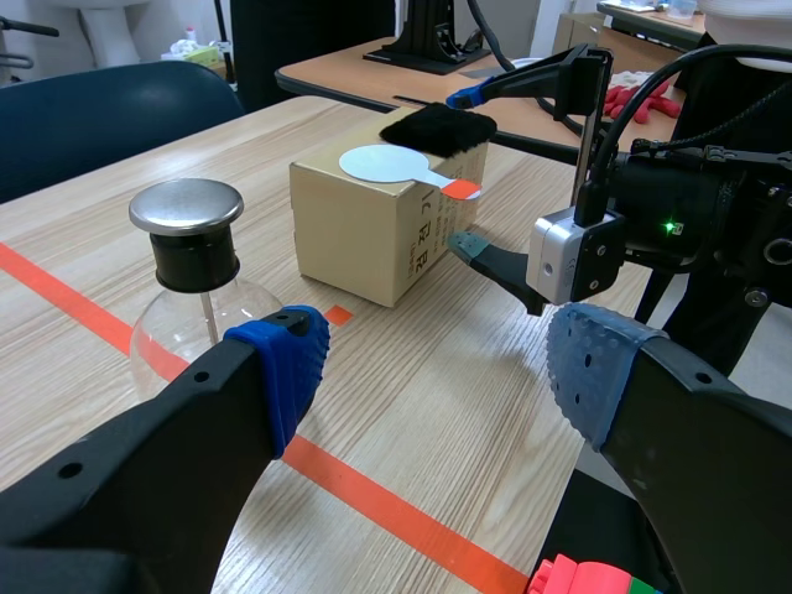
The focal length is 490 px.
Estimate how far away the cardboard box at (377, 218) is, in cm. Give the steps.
True size ~ 13.3 cm
Edge pixels: (323, 147), (421, 275)
Size in the image = sqrt((421 - 323)**2 + (275 - 147)**2) = 161 px
Distance = focal length * true size / size in the image = 490 * 13.3 / 161 = 40.5 cm
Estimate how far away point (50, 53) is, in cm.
199.8
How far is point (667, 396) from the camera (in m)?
0.092
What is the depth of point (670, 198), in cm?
26.3
